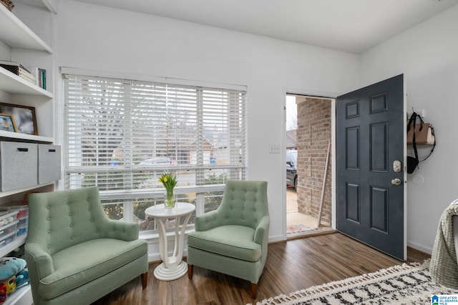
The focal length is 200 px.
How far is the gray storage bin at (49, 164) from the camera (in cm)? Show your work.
Opposite edges: (49, 144), (49, 183)
Real size: about 34.2 cm
Size in pixels = 183 - 144 = 39 px
Distance from the camera = focal length * real size / size in pixels = 200 * 34.2 / 39 = 175.4 cm
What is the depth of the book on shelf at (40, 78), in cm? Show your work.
Opposite edges: (41, 68), (41, 88)
Real size: about 18.4 cm
Size in pixels = 88 - 68 = 20 px
Distance from the camera = focal length * real size / size in pixels = 200 * 18.4 / 20 = 184.0 cm
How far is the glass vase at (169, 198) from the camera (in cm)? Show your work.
Opposite edges: (170, 189), (170, 208)
Real size: about 20.1 cm
Size in pixels = 208 - 189 = 19 px
Distance from the camera = focal length * real size / size in pixels = 200 * 20.1 / 19 = 211.6 cm
